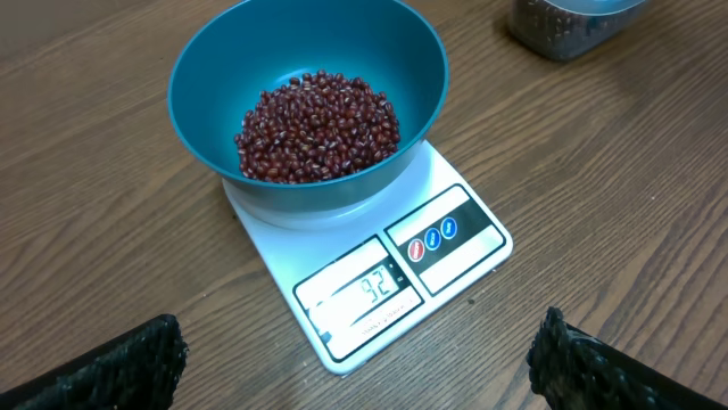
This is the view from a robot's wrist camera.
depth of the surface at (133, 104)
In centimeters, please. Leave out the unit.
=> 35.6
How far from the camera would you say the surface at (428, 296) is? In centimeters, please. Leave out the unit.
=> 24.0
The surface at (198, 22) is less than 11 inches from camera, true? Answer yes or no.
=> no
